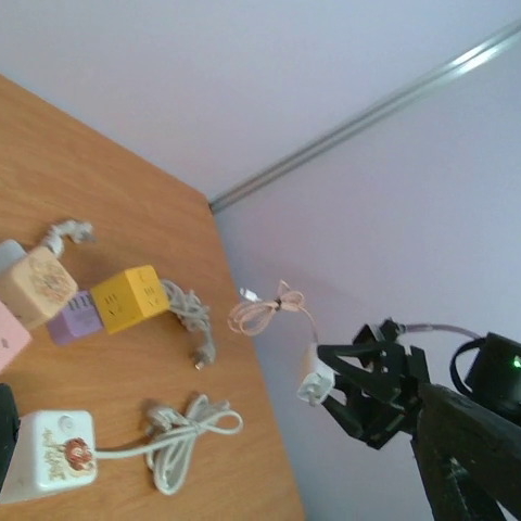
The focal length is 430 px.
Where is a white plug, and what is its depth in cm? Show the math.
Position in the image: (317, 377)
Edge pixels: (300, 371), (334, 378)
Apparent size = sqrt((334 - 300)^2 + (378 - 371)^2) = 35 px
Real size: about 3.3 cm
Distance = focal length * real size / apparent size = 430 * 3.3 / 35 = 40.5 cm
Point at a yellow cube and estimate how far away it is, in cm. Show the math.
Position in the image: (131, 297)
Edge pixels: (98, 311), (160, 284)
Apparent size = sqrt((160 - 98)^2 + (311 - 284)^2) = 68 px
Real size: about 7.9 cm
Distance = focal length * real size / apparent size = 430 * 7.9 / 68 = 50.0 cm
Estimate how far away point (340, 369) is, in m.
0.407
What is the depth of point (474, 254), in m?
0.749
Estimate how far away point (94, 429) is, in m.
0.461
